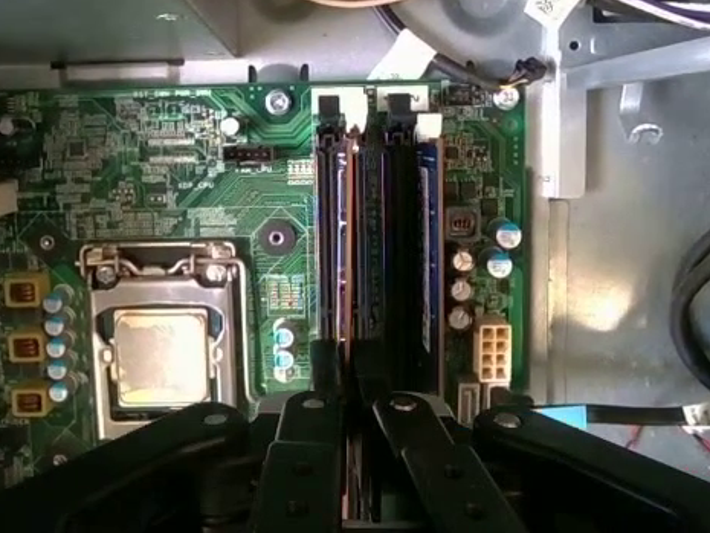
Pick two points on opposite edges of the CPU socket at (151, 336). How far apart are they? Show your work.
Actual size ≈ 4.9 cm
Edges: (93, 343), (244, 326)
Apparent size = sqrt((244 - 93)^2 + (343 - 326)^2) = 152 px
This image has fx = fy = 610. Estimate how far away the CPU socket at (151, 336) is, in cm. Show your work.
Depth = focal length * actual size / apparent size = 610 * 4.9 / 152 = 19.7 cm
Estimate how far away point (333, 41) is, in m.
0.199
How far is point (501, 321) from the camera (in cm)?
18.9
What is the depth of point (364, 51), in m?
0.198
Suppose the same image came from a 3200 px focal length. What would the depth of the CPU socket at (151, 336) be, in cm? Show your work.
Depth = focal length * actual size / apparent size = 3200 * 4.9 / 152 = 103.2 cm
